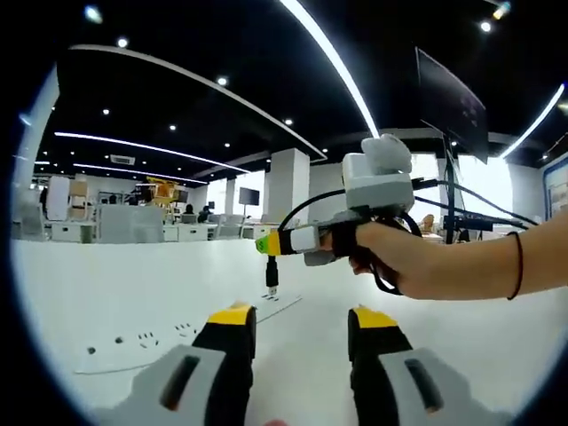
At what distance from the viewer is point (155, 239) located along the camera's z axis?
904 mm

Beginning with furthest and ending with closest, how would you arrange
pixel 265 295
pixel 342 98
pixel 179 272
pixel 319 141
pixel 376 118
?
pixel 319 141
pixel 376 118
pixel 342 98
pixel 179 272
pixel 265 295

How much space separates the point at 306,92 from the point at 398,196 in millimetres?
3159

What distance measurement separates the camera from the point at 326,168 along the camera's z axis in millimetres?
5439

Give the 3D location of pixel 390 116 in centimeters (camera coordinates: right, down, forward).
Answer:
(173.8, -189.7, 281.1)

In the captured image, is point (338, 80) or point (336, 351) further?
point (338, 80)

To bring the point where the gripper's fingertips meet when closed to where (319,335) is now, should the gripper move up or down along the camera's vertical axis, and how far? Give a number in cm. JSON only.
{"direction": "down", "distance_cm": 6.5}

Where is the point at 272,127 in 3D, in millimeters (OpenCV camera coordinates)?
(-550, -1940, 3643)

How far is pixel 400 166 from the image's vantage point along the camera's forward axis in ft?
0.516

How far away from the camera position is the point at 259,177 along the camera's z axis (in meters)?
5.900

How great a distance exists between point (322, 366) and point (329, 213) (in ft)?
17.209

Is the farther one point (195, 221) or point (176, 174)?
point (176, 174)

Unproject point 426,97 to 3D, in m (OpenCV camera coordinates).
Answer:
(0.459, -0.433, 0.443)

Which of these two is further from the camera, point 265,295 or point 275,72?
point 275,72

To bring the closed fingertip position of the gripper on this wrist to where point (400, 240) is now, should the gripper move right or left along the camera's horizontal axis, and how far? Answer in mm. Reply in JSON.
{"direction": "right", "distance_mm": 83}

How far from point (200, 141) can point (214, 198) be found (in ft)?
7.295

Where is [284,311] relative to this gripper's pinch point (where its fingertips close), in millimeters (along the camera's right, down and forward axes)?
(-14, 64, 84)

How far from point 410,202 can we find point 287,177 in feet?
13.611

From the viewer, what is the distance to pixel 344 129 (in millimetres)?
3656

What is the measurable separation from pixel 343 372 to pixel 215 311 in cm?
15.7

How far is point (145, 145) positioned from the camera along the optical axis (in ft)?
10.972

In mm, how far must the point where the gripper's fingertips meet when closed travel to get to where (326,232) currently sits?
66

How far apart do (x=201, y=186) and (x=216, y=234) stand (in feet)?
15.015

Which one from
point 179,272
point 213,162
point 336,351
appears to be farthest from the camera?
point 213,162

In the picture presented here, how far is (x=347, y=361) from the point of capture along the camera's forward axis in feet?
0.382

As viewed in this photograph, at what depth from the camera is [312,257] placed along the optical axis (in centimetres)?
19.1

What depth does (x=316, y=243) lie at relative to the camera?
0.166 m
